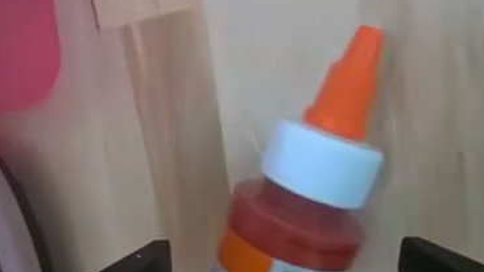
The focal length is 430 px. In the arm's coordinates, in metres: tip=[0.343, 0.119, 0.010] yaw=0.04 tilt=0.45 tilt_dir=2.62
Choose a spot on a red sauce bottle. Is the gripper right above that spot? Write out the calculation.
Red sauce bottle: at (281, 244)
Spot straight below the gripper: (291, 256)
Error right in the image: about 0.001 m
Error up in the image: about 0.007 m
Image right, in the arm's axes = (cos(yaw), sin(yaw)) = (cos(0.04), sin(0.04)) = (0.999, 0.040)
Image up, in the arm's axes = (-sin(yaw), cos(yaw)) = (-0.040, 0.999)
Move = error right * image right + error up * image up = 0.001 * (0.999, 0.040) + 0.007 * (-0.040, 0.999) = (0.001, 0.007) m
Goal = tip + move = (0.343, 0.119) + (0.001, 0.007) = (0.344, 0.126) m
Distance to move = sqrt(0.001^2 + 0.007^2) = 0.007 m
Lined up (within 0.02 m)? 0.007 < 0.02, so yes
